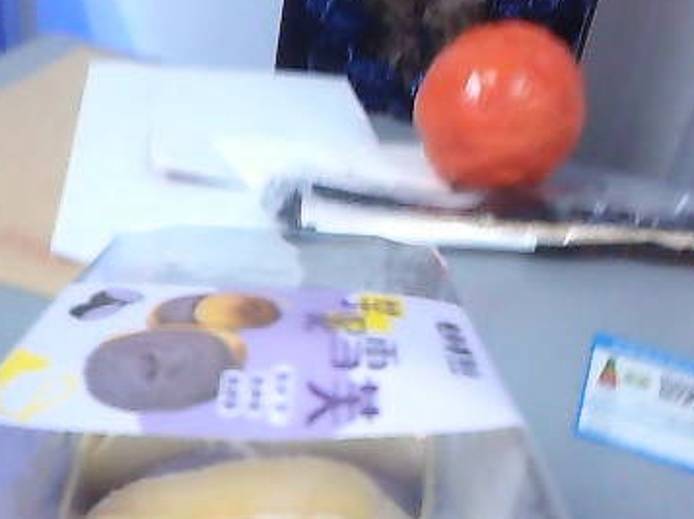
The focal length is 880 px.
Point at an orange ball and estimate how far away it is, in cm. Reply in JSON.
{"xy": [500, 102], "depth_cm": 38.6}
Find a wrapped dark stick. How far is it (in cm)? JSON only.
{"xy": [521, 226], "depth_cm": 38.4}
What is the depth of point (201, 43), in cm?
82.5
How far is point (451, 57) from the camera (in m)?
0.404
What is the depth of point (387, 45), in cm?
63.2
